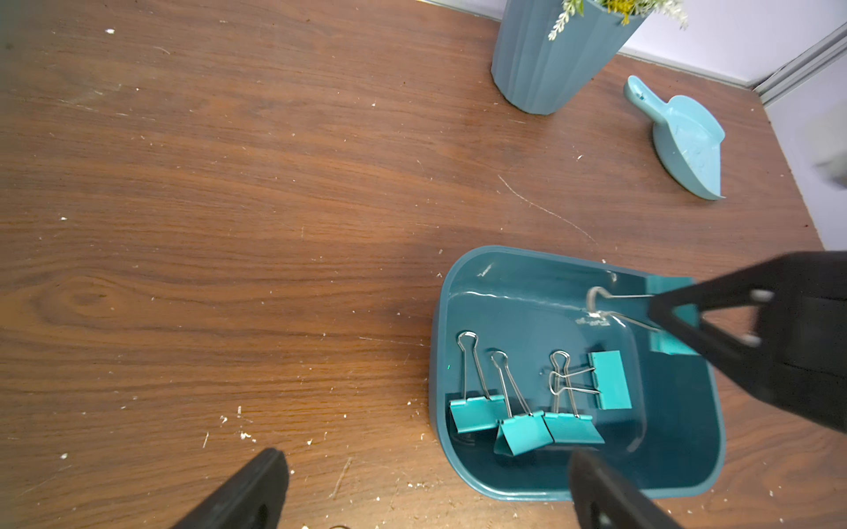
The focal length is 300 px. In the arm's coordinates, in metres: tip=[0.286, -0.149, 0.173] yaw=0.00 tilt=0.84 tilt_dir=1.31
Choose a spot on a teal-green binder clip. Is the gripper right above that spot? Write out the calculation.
Teal-green binder clip: pixel (571, 428)
Spot straight below the gripper: (369, 416)
Offset right in the image ≈ 0.177 m
Offset up in the image ≈ -0.013 m
Image right, in the arm's axes = (cos(yaw), sin(yaw)) = (cos(0.00), sin(0.00)) = (1.000, 0.000)
Image up, in the arm's axes = (-sin(yaw), cos(yaw)) = (0.000, 1.000)
Move = offset right × image right + offset up × image up = 0.177 × (1.000, 0.000) + (-0.013) × (0.000, 1.000) = (0.177, -0.013) m
Goal = tip + move = (0.286, -0.149) + (0.177, -0.013) = (0.463, -0.162) m
Length of the move = √(0.177² + (-0.013)²) = 0.177 m
Lined up (within 0.02 m)? 0.177 ≥ 0.02, so no
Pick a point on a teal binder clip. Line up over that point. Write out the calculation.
Teal binder clip: pixel (477, 414)
Spot straight below the gripper: (369, 416)
Offset right in the image ≈ 0.087 m
Offset up in the image ≈ 0.000 m
Image right, in the arm's axes = (cos(yaw), sin(yaw)) = (cos(0.00), sin(0.00)) = (1.000, 0.000)
Image up, in the arm's axes = (-sin(yaw), cos(yaw)) = (0.000, 1.000)
Move = offset right × image right + offset up × image up = 0.087 × (1.000, 0.000) + 0.000 × (0.000, 1.000) = (0.087, 0.000) m
Goal = tip + move = (0.286, -0.149) + (0.087, 0.000) = (0.373, -0.149) m
Length of the move = √(0.087² + 0.000²) = 0.087 m
Lined up already (within 0.02 m)? 0.087 ≥ 0.02, so no
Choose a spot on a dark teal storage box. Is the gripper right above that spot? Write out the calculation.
Dark teal storage box: pixel (513, 294)
Spot straight below the gripper: (369, 416)
Offset right in the image ≈ 0.136 m
Offset up in the image ≈ 0.102 m
Image right, in the arm's axes = (cos(yaw), sin(yaw)) = (cos(0.00), sin(0.00)) = (1.000, 0.000)
Image up, in the arm's axes = (-sin(yaw), cos(yaw)) = (0.000, 1.000)
Move = offset right × image right + offset up × image up = 0.136 × (1.000, 0.000) + 0.102 × (0.000, 1.000) = (0.136, 0.102) m
Goal = tip + move = (0.286, -0.149) + (0.136, 0.102) = (0.422, -0.047) m
Length of the move = √(0.136² + 0.102²) = 0.170 m
Lined up (within 0.02 m)? 0.170 ≥ 0.02, so no
